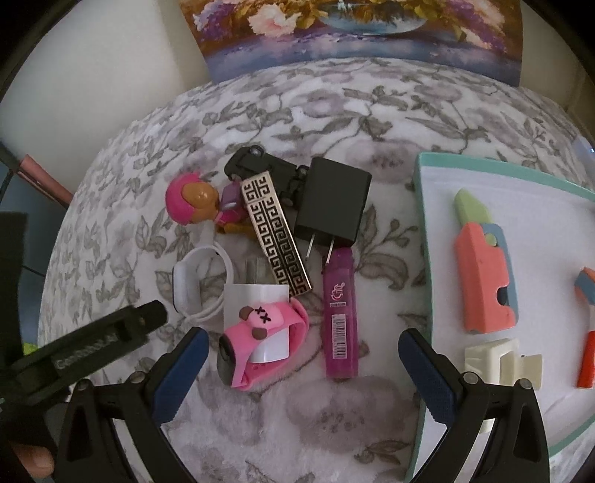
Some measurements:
1. Which is closer: the black plug adapter, the pink watch?
pink watch
2. For a two-finger grasp, how wide is the black plug adapter, in cm?
3.7
3. Distance from the black plug adapter at (335, 190) to the pink watch at (263, 321), in cm?
8.7
